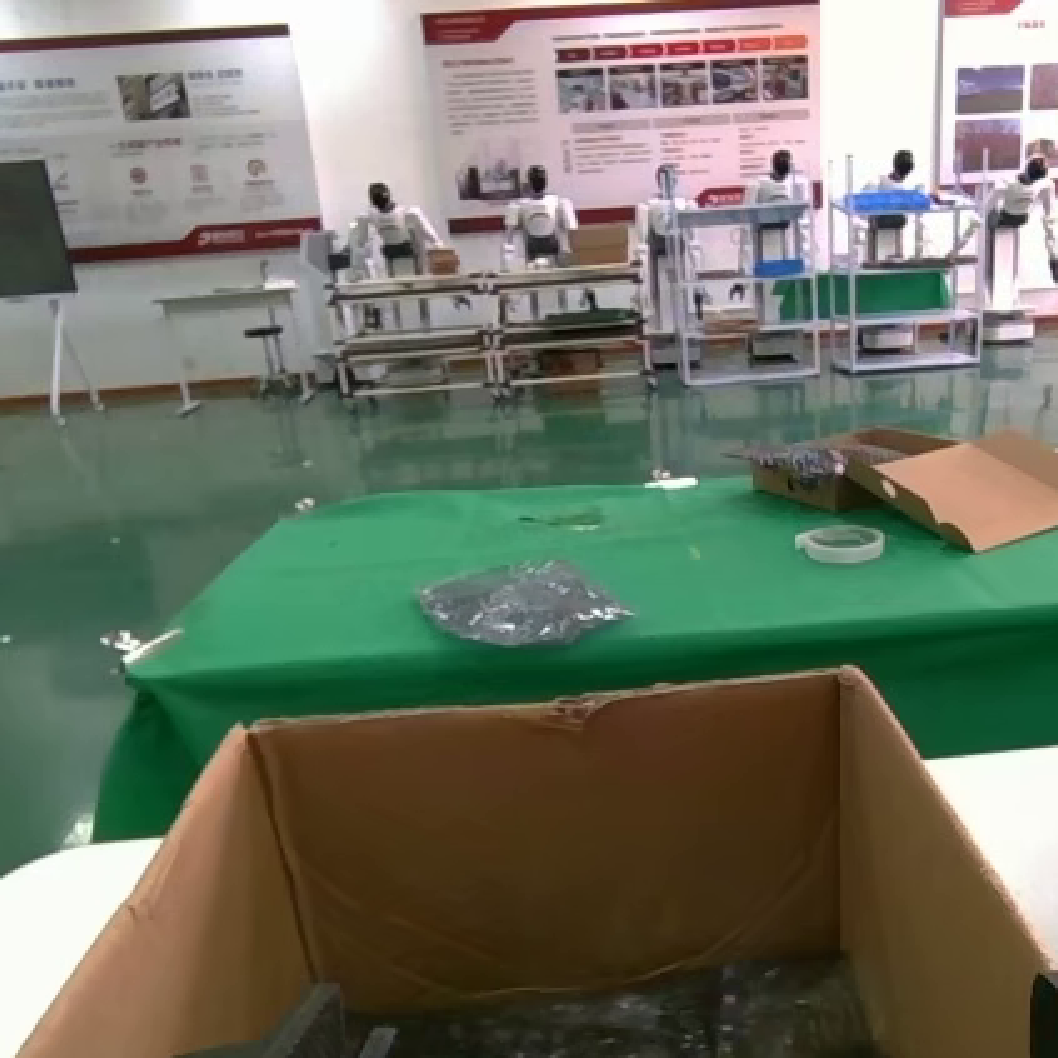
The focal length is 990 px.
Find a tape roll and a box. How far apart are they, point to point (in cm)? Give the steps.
Tape roll: pixel (836, 544), depth ≈ 108.5 cm
Box: pixel (423, 861), depth ≈ 39.8 cm
Difference across the image ≈ 33.8 cm
Depth difference = 108.5 - 39.8 = 68.7 cm
Total distance = sqrt(difference across the image^2 + depth difference^2) = sqrt(33.8^2 + 68.7^2) = 76.6 cm
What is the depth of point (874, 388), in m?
5.97
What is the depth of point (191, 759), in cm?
89.1
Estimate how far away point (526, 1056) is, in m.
0.38
